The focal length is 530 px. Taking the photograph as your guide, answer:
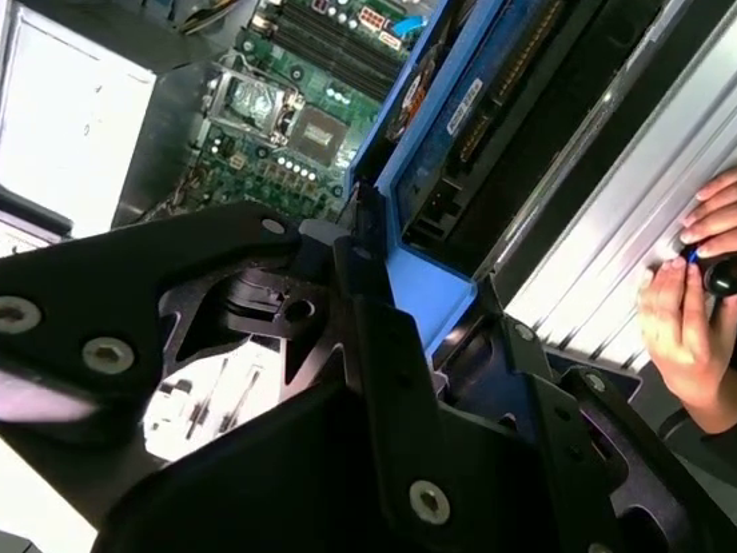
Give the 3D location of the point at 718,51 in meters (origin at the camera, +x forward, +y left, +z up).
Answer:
(0.429, -0.294, 0.189)

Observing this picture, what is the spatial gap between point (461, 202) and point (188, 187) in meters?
0.408

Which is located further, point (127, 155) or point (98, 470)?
point (127, 155)

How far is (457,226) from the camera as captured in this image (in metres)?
0.134

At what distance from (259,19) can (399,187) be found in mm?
319

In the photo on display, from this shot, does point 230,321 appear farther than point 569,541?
Yes

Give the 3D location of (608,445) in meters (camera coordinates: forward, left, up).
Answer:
(0.108, -0.050, -0.035)

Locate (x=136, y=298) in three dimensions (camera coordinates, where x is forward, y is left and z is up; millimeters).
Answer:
(76, 33, -3)

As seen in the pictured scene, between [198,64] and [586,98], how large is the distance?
1.096 feet

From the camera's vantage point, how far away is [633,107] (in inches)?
11.37

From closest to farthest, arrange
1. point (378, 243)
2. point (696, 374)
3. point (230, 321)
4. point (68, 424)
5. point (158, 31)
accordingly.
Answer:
point (68, 424), point (230, 321), point (378, 243), point (158, 31), point (696, 374)

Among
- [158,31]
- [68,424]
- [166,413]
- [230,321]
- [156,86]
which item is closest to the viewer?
[68,424]

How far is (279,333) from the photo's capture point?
10.8 centimetres

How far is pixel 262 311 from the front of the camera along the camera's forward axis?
106 mm

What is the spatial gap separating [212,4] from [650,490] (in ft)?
1.490

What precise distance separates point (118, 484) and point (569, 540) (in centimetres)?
5.8

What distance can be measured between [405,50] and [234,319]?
0.380 meters

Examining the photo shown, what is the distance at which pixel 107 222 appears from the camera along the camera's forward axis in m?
0.357

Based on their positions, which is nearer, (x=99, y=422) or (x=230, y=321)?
(x=99, y=422)

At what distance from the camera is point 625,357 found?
1.878 feet

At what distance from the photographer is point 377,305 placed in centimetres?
9.6

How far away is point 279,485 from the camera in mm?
65

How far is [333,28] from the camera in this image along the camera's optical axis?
419 millimetres
